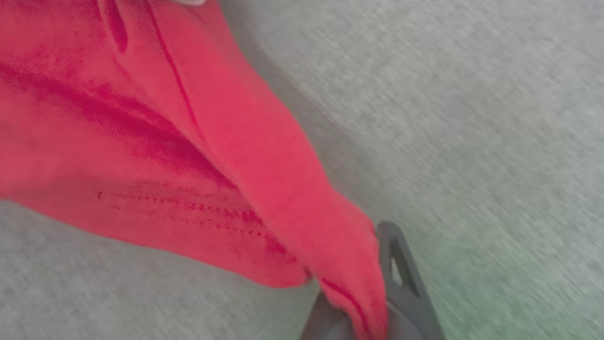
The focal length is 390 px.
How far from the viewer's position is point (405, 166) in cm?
12.1

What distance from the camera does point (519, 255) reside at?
0.357 ft

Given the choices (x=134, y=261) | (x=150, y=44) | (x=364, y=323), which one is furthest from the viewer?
(x=134, y=261)

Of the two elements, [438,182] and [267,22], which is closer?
[438,182]

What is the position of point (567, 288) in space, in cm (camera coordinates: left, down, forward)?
(-7.7, 3.5, 10.4)

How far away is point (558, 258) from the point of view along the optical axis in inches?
4.21

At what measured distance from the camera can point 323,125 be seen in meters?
0.128

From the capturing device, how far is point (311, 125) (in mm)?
129

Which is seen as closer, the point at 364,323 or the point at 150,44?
the point at 364,323

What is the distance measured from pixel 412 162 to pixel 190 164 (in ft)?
0.214

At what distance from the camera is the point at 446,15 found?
13.5 cm

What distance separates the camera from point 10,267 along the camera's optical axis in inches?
5.47

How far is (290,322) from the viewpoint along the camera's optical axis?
0.115 metres

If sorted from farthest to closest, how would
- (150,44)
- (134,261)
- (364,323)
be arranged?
(134,261) > (150,44) > (364,323)

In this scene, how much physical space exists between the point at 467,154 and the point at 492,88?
0.026 metres

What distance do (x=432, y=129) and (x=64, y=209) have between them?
0.117m

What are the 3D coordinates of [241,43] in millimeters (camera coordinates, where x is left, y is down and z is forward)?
(21, -45, 142)

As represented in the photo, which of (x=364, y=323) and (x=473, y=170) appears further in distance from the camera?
(x=473, y=170)

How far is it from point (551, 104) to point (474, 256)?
59mm

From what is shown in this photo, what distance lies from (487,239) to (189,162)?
3.50 inches

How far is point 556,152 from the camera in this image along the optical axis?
0.380 ft

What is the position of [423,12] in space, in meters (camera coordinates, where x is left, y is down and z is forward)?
(-0.044, -0.057, 0.137)

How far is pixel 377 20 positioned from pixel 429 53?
22 mm
